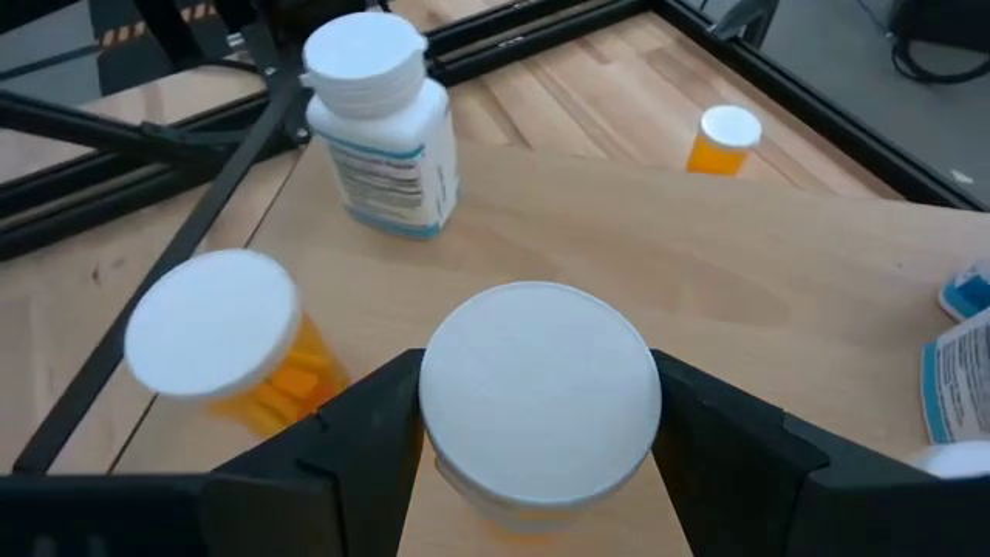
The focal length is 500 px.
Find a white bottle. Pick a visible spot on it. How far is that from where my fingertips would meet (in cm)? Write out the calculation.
Where the fingertips would meet: pixel (540, 366), depth ≈ 10.9 cm
White bottle: pixel (379, 105), depth ≈ 17.3 cm
Ahead = object depth − fingertip depth = 17.3 − 10.9 = 6.4 cm
Right of the fingertips ≈ -4.9 cm
Down from the fingertips ≈ -7.9 cm
Distance = √(ahead² + right² + down²) = √(6.4² + (-4.9)² + (-7.9)²) = 11.3 cm
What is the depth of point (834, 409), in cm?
18.0
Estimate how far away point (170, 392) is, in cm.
12.5
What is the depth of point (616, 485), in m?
0.084
